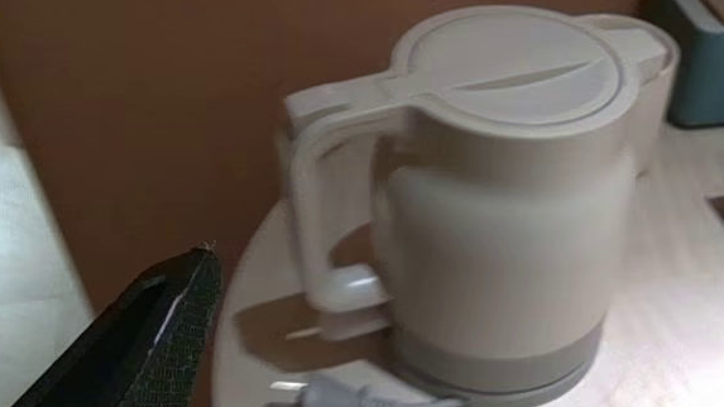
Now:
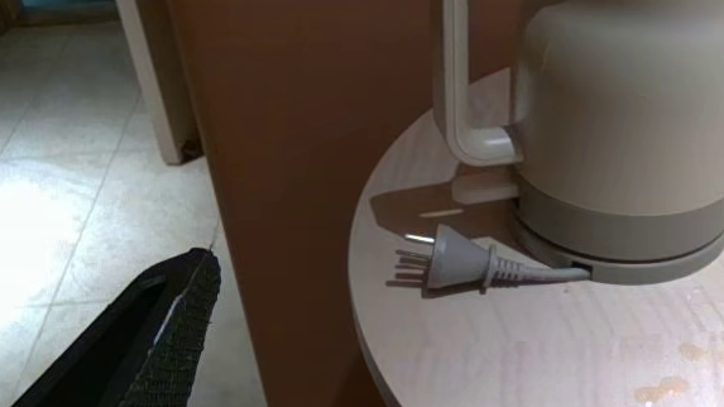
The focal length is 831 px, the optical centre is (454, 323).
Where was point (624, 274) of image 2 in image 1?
[499, 404]
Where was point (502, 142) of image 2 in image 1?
[367, 282]
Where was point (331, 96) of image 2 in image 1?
[184, 153]
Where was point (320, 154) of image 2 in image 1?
[176, 210]
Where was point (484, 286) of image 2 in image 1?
out of view
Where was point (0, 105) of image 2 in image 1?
out of view
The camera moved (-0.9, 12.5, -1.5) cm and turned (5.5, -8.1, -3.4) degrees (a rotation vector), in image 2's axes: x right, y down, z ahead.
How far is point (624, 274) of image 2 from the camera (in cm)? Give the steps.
Match in image 1: (499, 404)
Lens distortion: small
Corrected for the turn = (499, 404) rotated by (-5.5, 8.1, 3.4) degrees = (613, 494)
Disparity in y = 494 − 274 = 220 px
Pixels from centre = 494 − 323 = 171 px
Depth = (focal length × move down − pixels from centre × move ahead) / disparity = (831 × 12.5 − 171 × (-1.5)) / 220 = (10387.5 − (-256.5)) / 220 = 10644 / 220 = 48.4 cm
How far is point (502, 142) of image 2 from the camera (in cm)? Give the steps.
Match in image 1: (367, 282)
Lens distortion: small
Corrected for the turn = (367, 282) rotated by (-5.5, 8.1, 3.4) degrees = (485, 360)
Disparity in y = 360 − 142 = 218 px
Pixels from centre = 360 − 323 = 37 px
Depth = (focal length × move down − pixels from centre × move ahead) / disparity = (831 × 12.5 − 37 × (-1.5)) / 218 = (10387.5 − (-55.5)) / 218 = 10443 / 218 = 47.9 cm
